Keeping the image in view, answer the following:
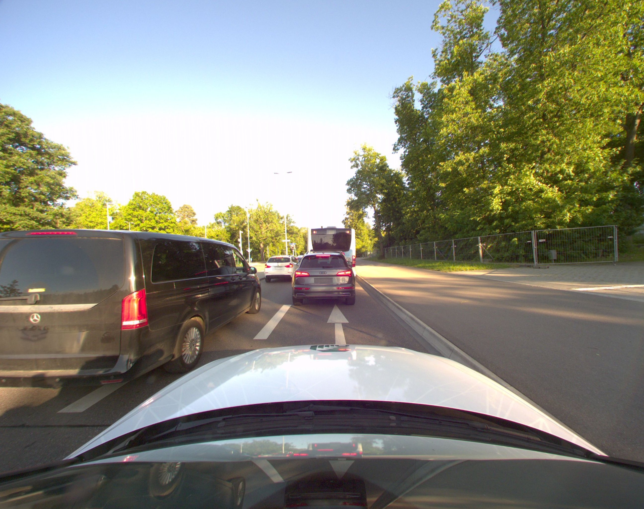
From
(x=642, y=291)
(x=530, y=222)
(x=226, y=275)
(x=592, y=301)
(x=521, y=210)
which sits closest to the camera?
(x=226, y=275)

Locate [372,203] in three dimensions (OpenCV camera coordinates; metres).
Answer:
(7.40, -7.94, 39.24)

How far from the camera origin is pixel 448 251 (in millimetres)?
23124

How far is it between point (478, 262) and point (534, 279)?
7.40m

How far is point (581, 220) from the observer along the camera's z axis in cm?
1287

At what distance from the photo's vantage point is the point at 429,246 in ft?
89.4

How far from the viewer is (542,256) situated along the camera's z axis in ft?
49.2

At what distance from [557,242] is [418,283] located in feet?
34.8

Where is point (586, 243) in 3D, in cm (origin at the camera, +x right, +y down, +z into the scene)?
(1539, -55, 1427)

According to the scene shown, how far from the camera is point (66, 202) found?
30.4 meters

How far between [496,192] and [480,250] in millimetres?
4088

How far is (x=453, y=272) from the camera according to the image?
13670 mm

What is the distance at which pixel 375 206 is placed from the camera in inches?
1555

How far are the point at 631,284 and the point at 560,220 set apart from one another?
802 cm

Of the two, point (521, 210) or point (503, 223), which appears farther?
point (503, 223)

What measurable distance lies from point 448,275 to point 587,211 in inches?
340

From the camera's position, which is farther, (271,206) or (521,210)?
(271,206)

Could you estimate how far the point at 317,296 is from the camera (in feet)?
22.1

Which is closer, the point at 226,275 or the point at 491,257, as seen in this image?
the point at 226,275

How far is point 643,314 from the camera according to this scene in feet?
14.0

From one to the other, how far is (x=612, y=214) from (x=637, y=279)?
9324 millimetres

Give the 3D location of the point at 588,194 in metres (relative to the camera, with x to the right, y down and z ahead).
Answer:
(15.38, -3.42, 14.16)

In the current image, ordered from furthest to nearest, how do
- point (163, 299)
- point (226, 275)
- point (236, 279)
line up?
point (236, 279), point (226, 275), point (163, 299)
